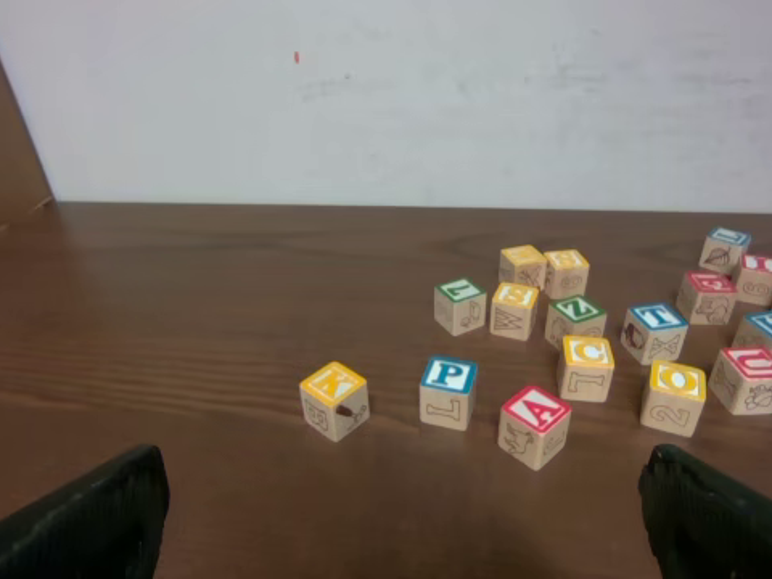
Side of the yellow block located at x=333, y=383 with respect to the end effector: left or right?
The lateral correction needed for the yellow block located at x=333, y=383 is to the left.
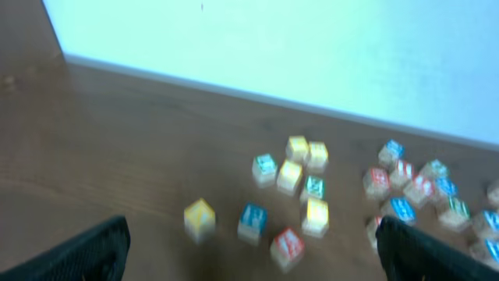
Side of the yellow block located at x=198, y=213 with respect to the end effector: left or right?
The lateral correction needed for the yellow block located at x=198, y=213 is to the left.
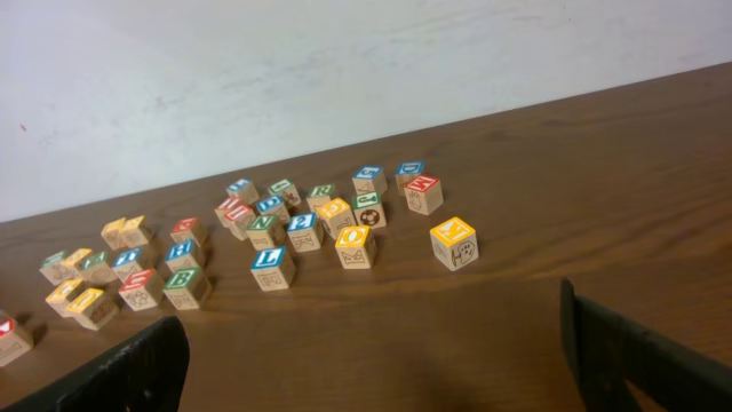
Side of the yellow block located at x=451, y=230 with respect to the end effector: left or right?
The lateral correction needed for the yellow block located at x=451, y=230 is to the right.
